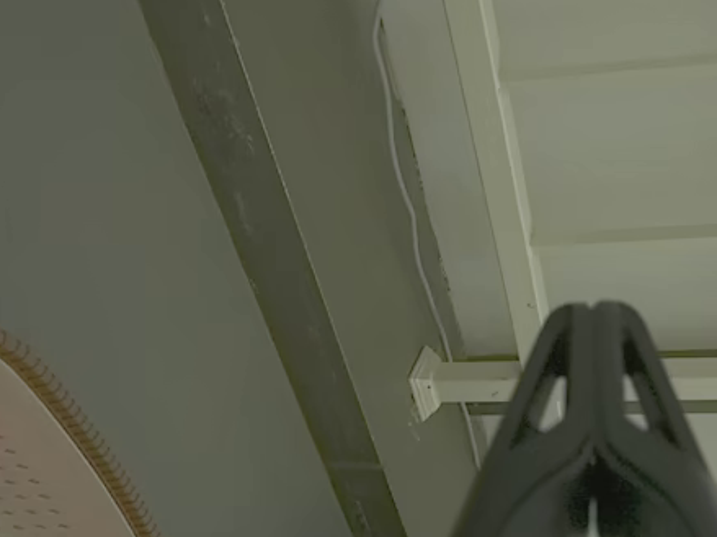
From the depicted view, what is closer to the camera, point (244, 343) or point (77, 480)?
point (77, 480)

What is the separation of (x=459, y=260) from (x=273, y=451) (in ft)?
1.410

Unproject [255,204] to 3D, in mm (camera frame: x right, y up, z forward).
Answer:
(-95, 62, 819)

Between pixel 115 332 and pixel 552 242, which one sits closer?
pixel 115 332

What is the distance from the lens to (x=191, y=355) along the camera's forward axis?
0.785 m

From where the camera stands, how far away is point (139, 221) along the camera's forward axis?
0.735 m

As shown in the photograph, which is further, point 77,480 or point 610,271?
point 610,271

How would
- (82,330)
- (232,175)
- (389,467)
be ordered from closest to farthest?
(82,330)
(232,175)
(389,467)

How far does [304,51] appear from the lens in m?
0.845

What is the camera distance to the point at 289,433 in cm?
92.1

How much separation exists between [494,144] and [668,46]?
30.9 centimetres

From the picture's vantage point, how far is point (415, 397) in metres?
1.060

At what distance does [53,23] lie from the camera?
665mm

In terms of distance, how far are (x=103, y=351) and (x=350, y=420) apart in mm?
327

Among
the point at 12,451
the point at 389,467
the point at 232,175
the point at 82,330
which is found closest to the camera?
the point at 12,451

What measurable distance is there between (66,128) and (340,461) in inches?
19.41

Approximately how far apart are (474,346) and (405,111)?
1.249 feet

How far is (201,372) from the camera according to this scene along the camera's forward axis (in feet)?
2.612

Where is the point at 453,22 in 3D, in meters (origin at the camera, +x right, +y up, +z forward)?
(0.092, 0.243, 0.784)

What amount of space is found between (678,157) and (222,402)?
2.094 feet

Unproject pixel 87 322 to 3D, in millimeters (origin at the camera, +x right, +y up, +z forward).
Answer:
(-202, -41, 678)

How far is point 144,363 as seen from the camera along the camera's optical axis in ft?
2.403

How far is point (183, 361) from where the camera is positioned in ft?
2.548
